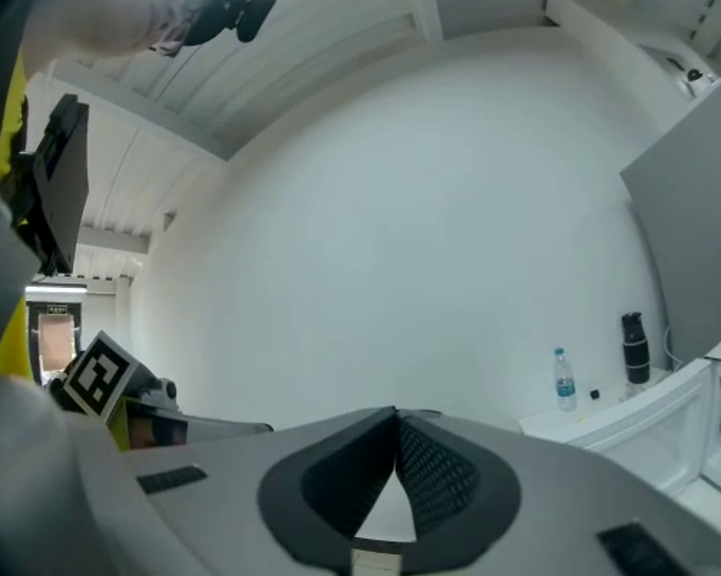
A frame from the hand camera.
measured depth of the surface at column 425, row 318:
737 millimetres
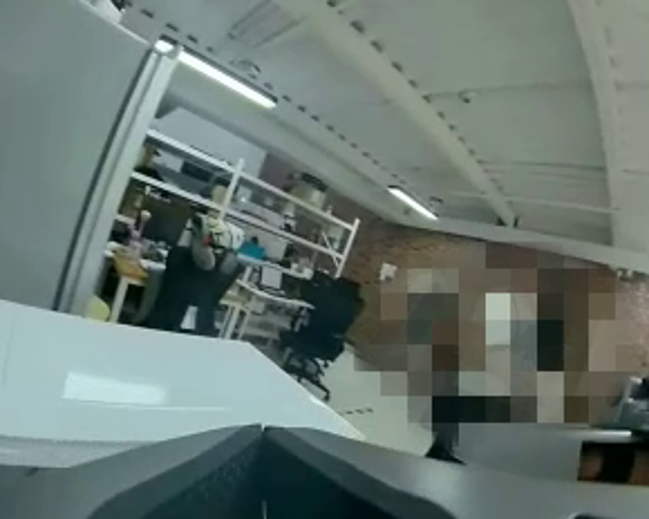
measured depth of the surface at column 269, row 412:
383 millimetres
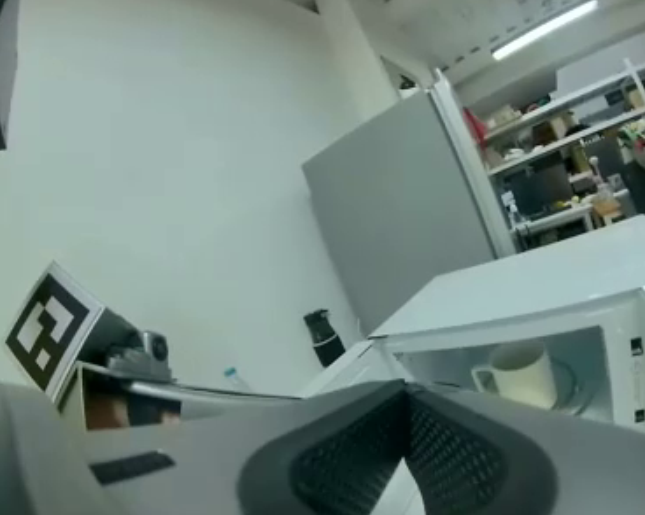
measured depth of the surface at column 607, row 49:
1491 millimetres
